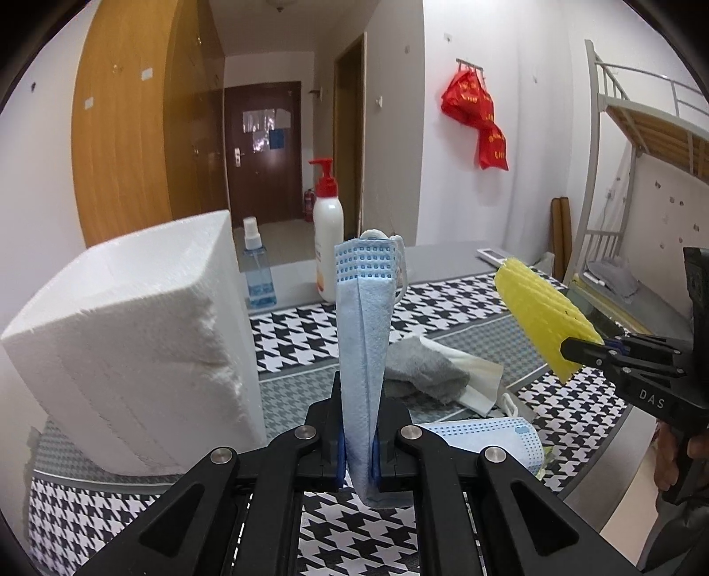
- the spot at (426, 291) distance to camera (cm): 43
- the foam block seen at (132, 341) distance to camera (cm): 10
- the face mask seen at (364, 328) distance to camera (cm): 8
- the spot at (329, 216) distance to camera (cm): 33
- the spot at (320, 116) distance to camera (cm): 268
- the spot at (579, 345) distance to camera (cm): 16
